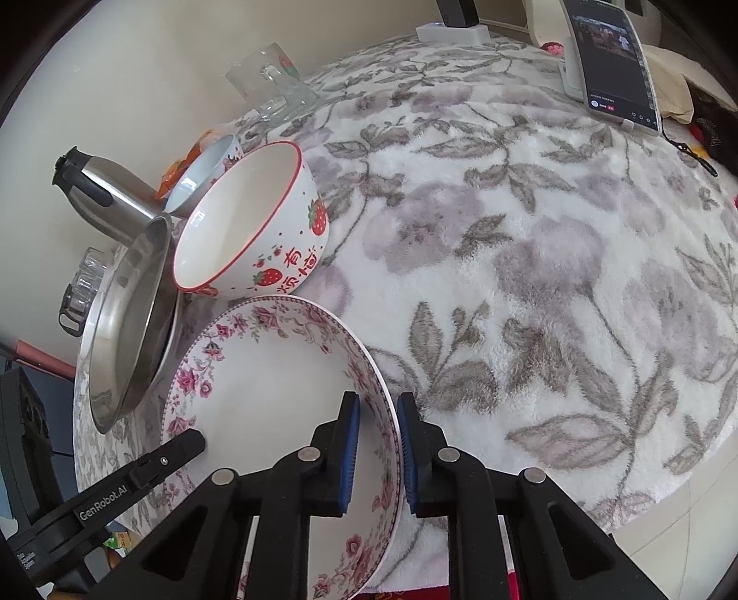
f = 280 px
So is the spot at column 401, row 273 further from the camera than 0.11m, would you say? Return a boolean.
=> True
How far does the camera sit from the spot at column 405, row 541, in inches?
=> 4.2in
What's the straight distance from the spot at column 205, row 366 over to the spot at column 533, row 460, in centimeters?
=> 20.2cm
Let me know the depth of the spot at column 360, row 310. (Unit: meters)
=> 0.156m
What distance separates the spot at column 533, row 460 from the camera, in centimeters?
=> 9.9cm
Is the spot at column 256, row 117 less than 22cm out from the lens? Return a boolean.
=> False
